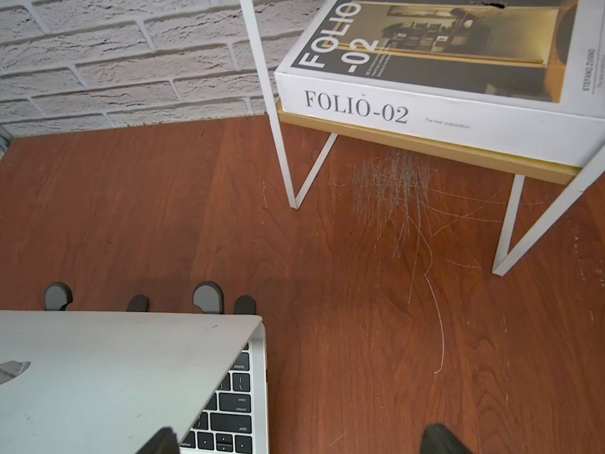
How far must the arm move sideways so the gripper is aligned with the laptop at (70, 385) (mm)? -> Left 138 mm
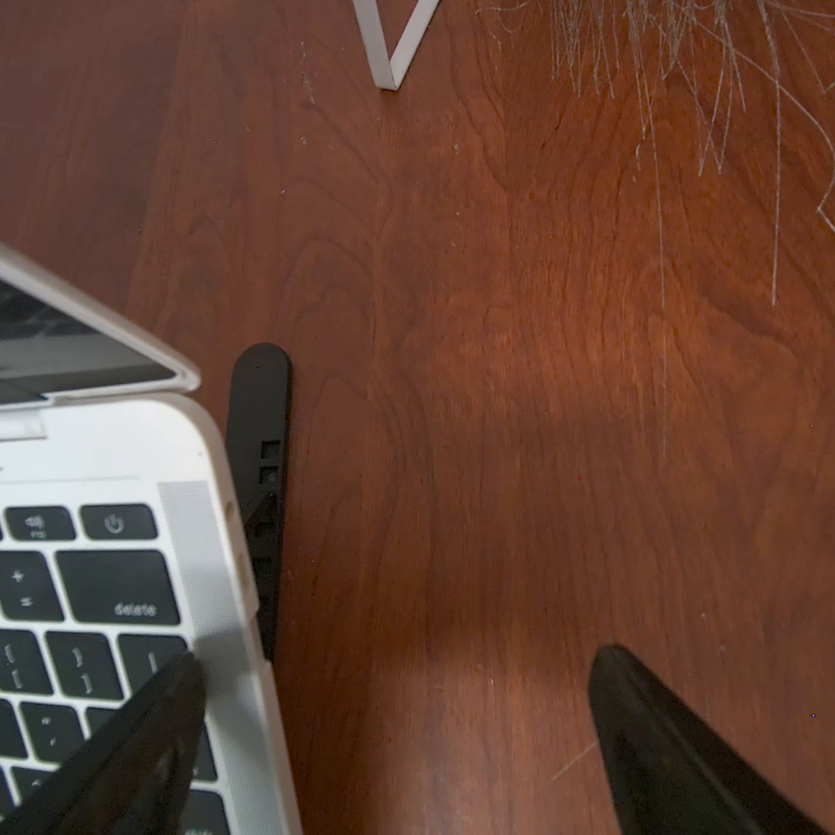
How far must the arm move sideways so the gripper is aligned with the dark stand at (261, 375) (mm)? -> Left 70 mm
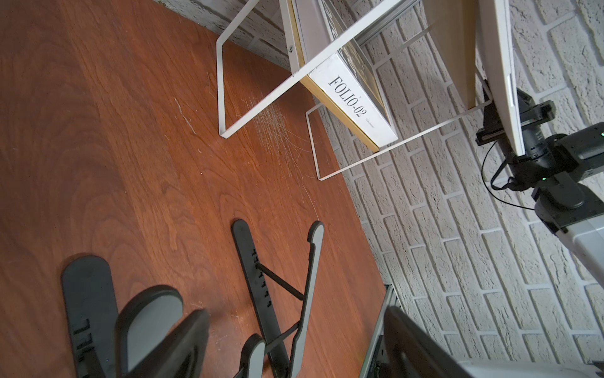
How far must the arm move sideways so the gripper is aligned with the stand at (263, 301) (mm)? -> Left 49 mm
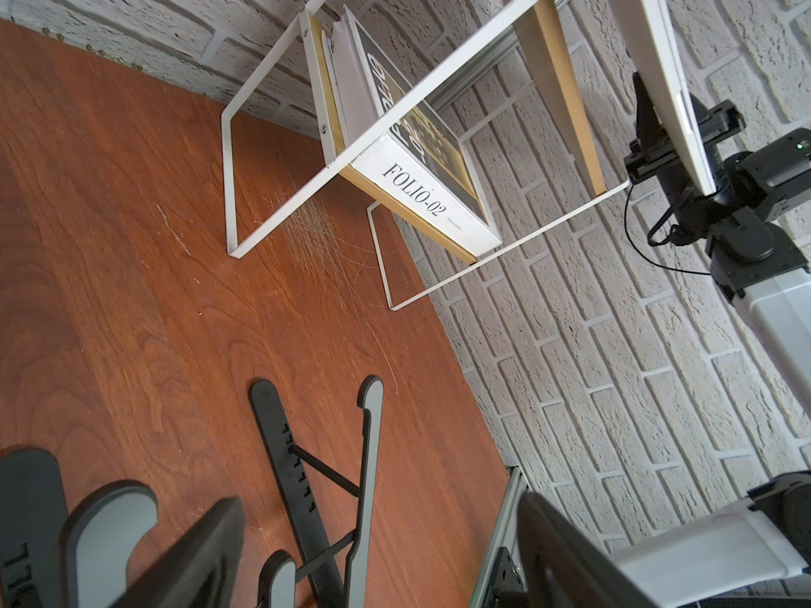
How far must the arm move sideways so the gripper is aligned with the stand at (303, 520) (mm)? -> Left 72 mm
